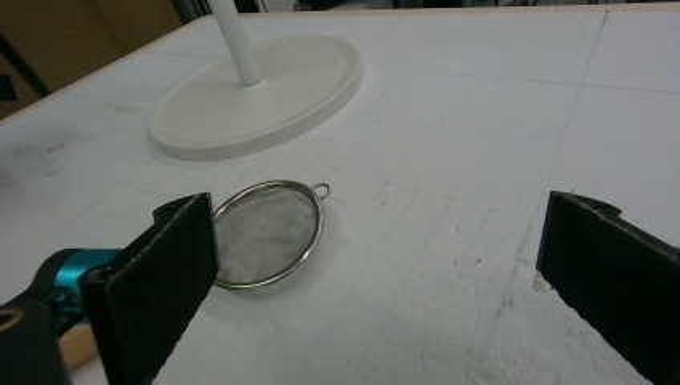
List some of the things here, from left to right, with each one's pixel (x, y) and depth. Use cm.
- white round stand: [209, 114]; 30.3 cm
- metal mesh strainer: [265, 231]; 19.9 cm

